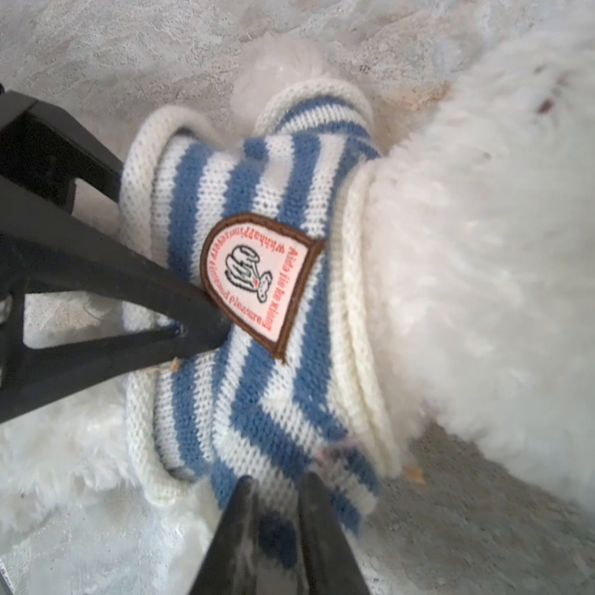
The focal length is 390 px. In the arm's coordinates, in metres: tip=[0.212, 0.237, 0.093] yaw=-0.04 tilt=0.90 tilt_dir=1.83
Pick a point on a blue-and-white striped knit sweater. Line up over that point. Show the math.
Blue-and-white striped knit sweater: at (245, 410)
Going straight down, the gripper lands at: (271, 495)
Gap right in the picture: about -0.009 m
Gap up in the picture: about 0.020 m
Picture right, in the arm's axes = (cos(yaw), sin(yaw)) = (cos(-0.04), sin(-0.04)) = (0.999, -0.040)
Picture up, in the arm's axes = (-sin(yaw), cos(yaw)) = (0.040, 0.999)
Move = gap right * picture right + gap up * picture up = -0.009 * (0.999, -0.040) + 0.020 * (0.040, 0.999) = (-0.008, 0.020) m
Goal = tip + move = (0.212, 0.237) + (-0.008, 0.020) = (0.204, 0.257) m
Length of the move = sqrt((-0.008)^2 + 0.020^2) = 0.022 m
Lined up before the move (within 0.02 m)? 0.022 >= 0.02, so no
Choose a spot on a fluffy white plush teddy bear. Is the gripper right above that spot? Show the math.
Fluffy white plush teddy bear: at (592, 241)
Going straight down, the gripper lands at: (271, 495)
Gap right in the picture: about 0.071 m
Gap up in the picture: about 0.043 m
Picture right, in the arm's axes = (cos(yaw), sin(yaw)) = (cos(-0.04), sin(-0.04)) = (0.999, -0.040)
Picture up, in the arm's axes = (-sin(yaw), cos(yaw)) = (0.040, 0.999)
Move = gap right * picture right + gap up * picture up = 0.071 * (0.999, -0.040) + 0.043 * (0.040, 0.999) = (0.073, 0.040) m
Goal = tip + move = (0.212, 0.237) + (0.073, 0.040) = (0.285, 0.277) m
Length of the move = sqrt(0.073^2 + 0.040^2) = 0.083 m
Lined up (within 0.02 m)? 0.083 >= 0.02, so no
